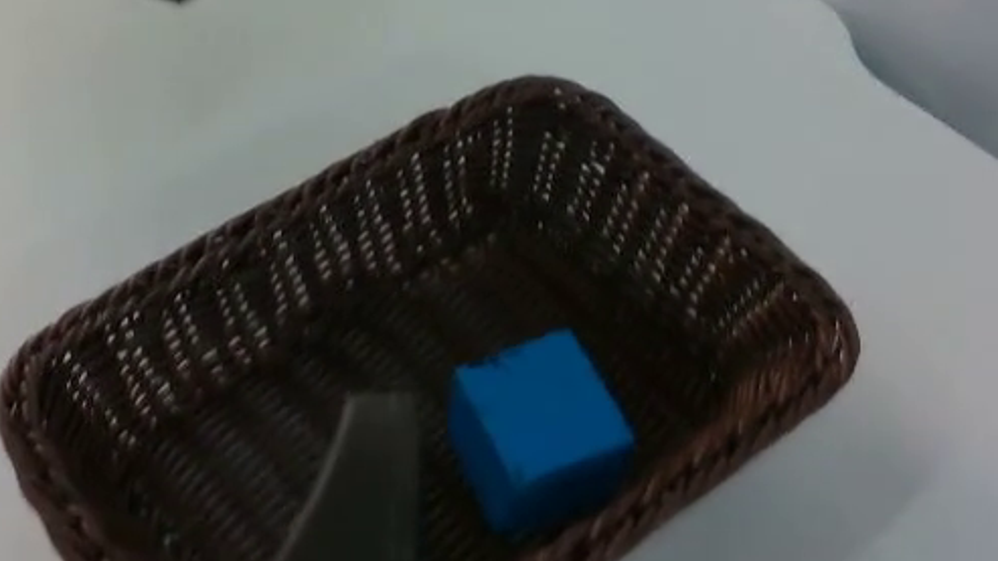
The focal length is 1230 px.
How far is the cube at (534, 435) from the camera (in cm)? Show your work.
Actual span ≈ 6.7 cm
Opposite edges: (462, 470), (614, 398)
Apparent span = sqrt((614 - 462)^2 + (470 - 398)^2) = 168 px
Depth = focal length * actual span / apparent span = 1230 * 6.7 / 168 = 49.1 cm
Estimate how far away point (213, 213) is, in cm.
59.8
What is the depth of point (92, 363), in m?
0.48
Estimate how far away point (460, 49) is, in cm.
68.1
